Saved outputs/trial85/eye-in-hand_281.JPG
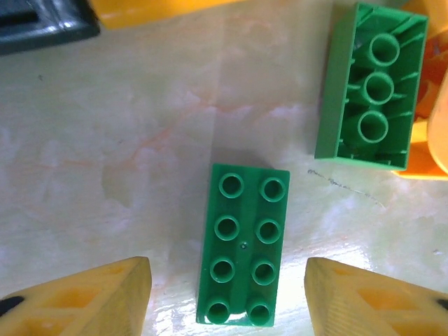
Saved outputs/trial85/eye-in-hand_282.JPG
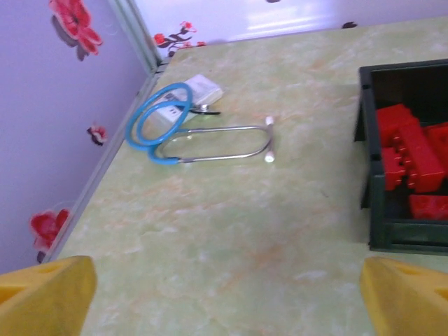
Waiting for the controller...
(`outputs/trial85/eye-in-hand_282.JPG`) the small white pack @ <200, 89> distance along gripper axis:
38 cm
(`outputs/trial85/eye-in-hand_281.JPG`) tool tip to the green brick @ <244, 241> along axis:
1 cm
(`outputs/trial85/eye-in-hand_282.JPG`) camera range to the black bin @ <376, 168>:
21 cm
